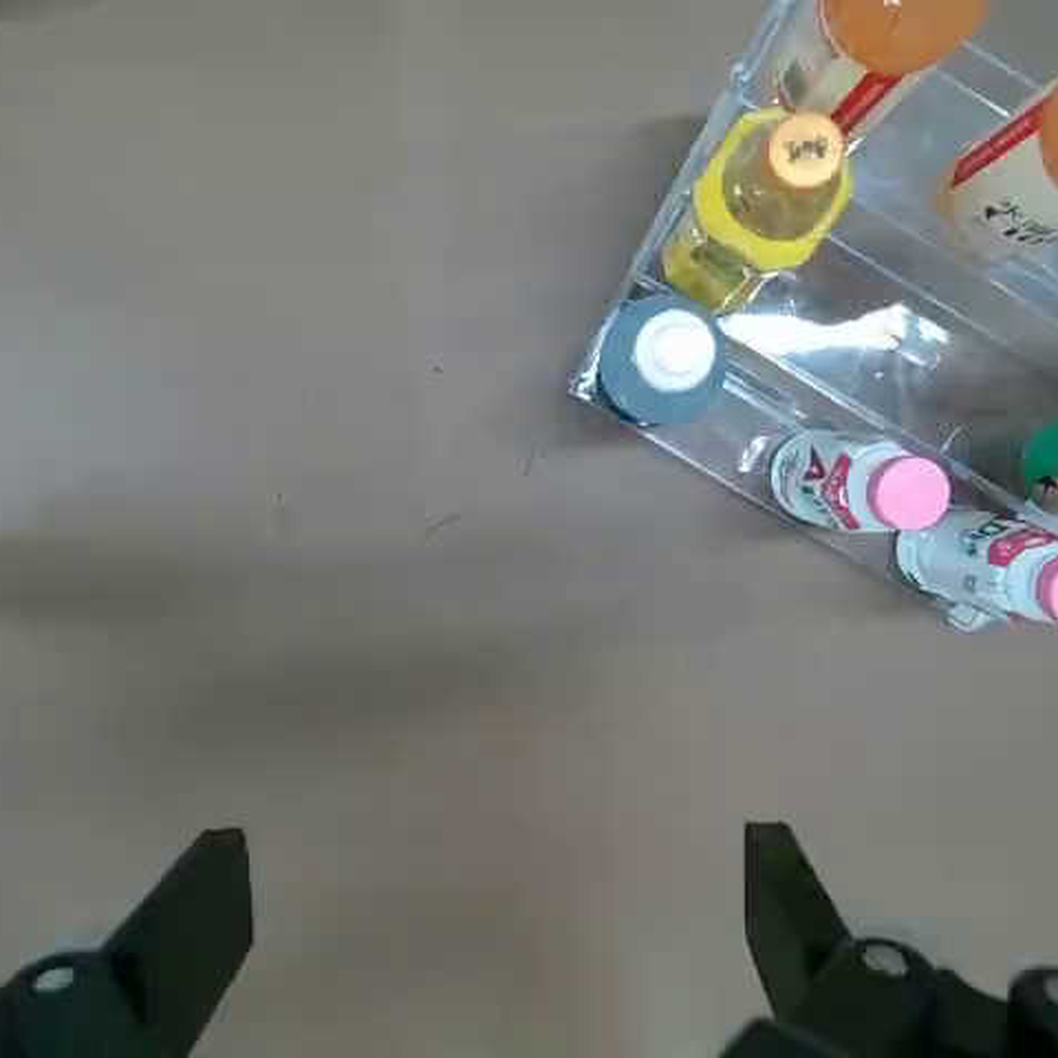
I need the width of the orange cap located at (805, 142).
(1) 17 mm
(2) 47 mm
(3) 28 mm
(3) 28 mm
